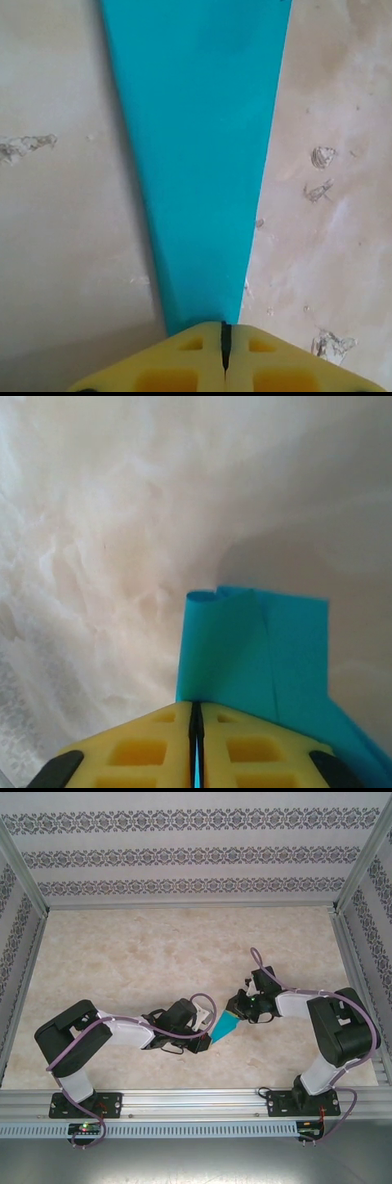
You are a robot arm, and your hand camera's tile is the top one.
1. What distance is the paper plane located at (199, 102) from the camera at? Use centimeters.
9.5cm
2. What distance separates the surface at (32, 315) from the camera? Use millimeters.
79mm
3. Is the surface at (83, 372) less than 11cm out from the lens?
Yes
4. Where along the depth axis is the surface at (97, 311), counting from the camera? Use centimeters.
8.4cm
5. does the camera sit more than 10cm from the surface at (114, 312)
No
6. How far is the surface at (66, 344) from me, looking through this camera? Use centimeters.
8.1cm
